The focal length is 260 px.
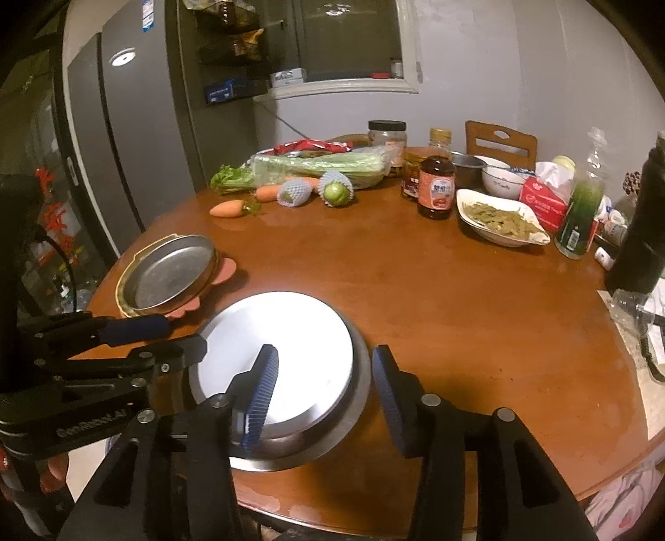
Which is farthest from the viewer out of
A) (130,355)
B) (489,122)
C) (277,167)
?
(489,122)

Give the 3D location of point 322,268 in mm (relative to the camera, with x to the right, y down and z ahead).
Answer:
(-7, -20, 318)

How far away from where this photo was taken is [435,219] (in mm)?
395

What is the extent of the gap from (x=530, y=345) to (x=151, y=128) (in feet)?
4.148

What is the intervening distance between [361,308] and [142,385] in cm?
21.5

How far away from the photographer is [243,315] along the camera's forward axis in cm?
17.8

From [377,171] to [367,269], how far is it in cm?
25.7

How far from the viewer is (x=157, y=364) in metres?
0.105

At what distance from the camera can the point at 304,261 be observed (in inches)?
13.11

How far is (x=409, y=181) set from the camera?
43.6 centimetres

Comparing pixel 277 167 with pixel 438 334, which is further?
pixel 277 167

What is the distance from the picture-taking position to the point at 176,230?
45.7 cm

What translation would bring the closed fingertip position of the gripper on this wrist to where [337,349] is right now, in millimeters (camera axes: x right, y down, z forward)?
(5, 3, 25)

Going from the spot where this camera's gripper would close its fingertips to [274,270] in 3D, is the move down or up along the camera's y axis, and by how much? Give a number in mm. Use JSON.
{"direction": "up", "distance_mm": 54}

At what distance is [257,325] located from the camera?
0.175 metres

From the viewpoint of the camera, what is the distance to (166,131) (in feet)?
2.369

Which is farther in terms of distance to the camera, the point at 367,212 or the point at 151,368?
the point at 367,212

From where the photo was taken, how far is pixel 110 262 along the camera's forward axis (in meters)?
1.317

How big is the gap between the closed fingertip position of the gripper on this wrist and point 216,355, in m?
0.082

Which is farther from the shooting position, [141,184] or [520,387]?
[141,184]

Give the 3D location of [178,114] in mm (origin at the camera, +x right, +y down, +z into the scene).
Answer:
(-563, -639, 682)

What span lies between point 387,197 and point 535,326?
0.358 m

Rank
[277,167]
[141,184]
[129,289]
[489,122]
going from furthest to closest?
[489,122] → [141,184] → [277,167] → [129,289]

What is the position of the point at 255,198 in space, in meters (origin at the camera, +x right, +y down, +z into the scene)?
(-0.157, -0.187, 0.519)

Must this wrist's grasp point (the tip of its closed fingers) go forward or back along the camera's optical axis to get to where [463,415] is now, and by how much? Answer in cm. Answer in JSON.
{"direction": "back", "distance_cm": 5.8}

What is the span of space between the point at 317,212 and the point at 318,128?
1121 millimetres

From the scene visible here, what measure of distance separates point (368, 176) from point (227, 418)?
1.599 ft
